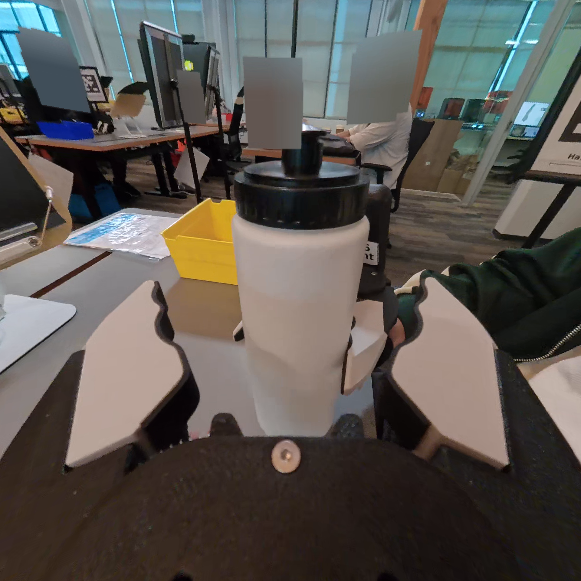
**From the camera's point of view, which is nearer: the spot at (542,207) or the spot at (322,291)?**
That's the spot at (322,291).

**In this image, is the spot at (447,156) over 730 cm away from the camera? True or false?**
False.

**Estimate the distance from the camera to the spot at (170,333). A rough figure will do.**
I'd say 10 cm.

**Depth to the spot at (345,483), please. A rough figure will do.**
Its depth is about 5 cm.

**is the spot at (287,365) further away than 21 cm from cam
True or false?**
False.

